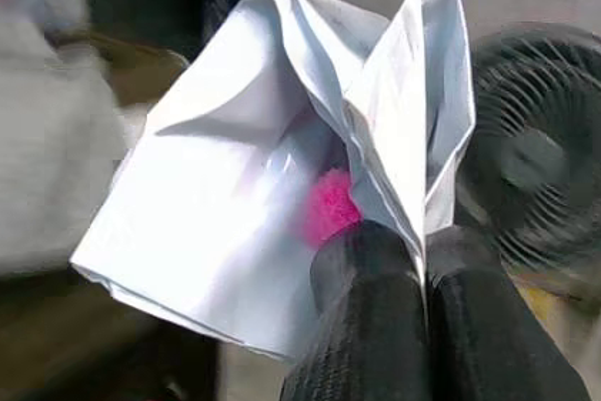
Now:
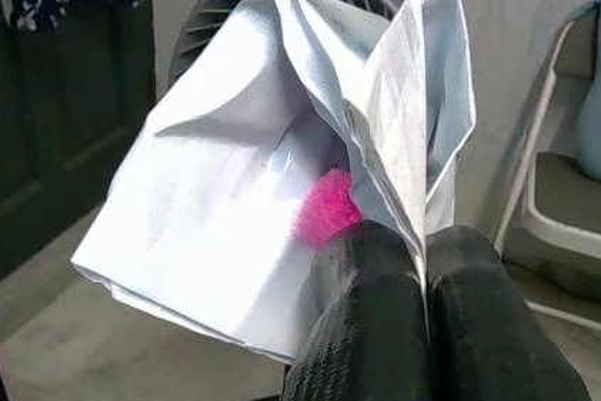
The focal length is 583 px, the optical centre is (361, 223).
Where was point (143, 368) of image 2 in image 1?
[282, 367]
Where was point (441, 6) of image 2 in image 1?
moved
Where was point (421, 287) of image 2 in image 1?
on the gripper
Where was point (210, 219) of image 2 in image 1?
moved
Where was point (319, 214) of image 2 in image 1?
moved
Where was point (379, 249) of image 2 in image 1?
on the gripper
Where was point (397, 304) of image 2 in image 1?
on the gripper
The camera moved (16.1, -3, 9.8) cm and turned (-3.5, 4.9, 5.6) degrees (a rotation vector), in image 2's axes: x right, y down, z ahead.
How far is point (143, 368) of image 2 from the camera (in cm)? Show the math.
Same point in image 1: (282, 367)
Lens distortion: small
With the camera's turn undone = (282, 367) rotated by (3.5, -4.9, -5.6) degrees = (245, 341)
Disparity in x = 245 − 143 = 102 px
Pixels from centre = 245 − 361 = -116 px
Depth = (focal length × move right − pixels from centre × move ahead) ÷ disparity = (583 × 16.1 − (-116) × 9.8) ÷ 102 = (9386.3 − (-1136.8)) ÷ 102 = 10523.1 ÷ 102 = 103.2 cm
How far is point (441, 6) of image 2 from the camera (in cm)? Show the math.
Same point in image 1: it moved, so can't triangulate
Estimated depth ≈ 11.3 cm
